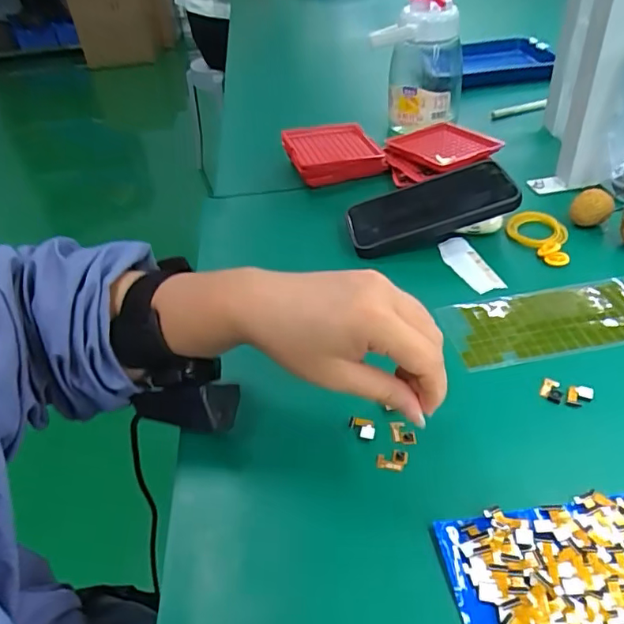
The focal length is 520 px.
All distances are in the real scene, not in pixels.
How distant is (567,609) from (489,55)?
88.8 cm

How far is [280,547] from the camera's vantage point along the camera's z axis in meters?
0.301

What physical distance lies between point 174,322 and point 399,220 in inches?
11.11

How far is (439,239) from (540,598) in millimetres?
320

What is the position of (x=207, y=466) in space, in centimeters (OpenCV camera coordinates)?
(-6.8, 10.1, 33.9)

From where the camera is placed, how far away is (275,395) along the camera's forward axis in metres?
0.370

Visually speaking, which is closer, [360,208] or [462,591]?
[462,591]

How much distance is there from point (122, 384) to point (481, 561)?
0.755 feet

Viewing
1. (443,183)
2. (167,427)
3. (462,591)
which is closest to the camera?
(462,591)

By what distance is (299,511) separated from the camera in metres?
0.316

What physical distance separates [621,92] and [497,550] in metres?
0.428

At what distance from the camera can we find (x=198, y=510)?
0.317 meters

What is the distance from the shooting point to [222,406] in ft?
1.059

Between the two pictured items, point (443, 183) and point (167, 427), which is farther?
point (443, 183)

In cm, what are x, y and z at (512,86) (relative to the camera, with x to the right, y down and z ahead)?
(31.8, -35.8, 82.8)

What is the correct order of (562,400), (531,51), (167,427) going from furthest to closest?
(531,51) > (167,427) > (562,400)

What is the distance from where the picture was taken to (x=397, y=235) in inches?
19.17

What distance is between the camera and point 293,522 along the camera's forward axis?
31.2cm

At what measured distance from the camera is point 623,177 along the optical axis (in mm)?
518

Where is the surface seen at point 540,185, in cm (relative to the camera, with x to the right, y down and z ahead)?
(24.6, -13.6, 56.0)

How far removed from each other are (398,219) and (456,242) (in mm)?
60

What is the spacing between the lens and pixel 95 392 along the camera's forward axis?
32.0 cm

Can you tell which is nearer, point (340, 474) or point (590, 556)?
point (590, 556)
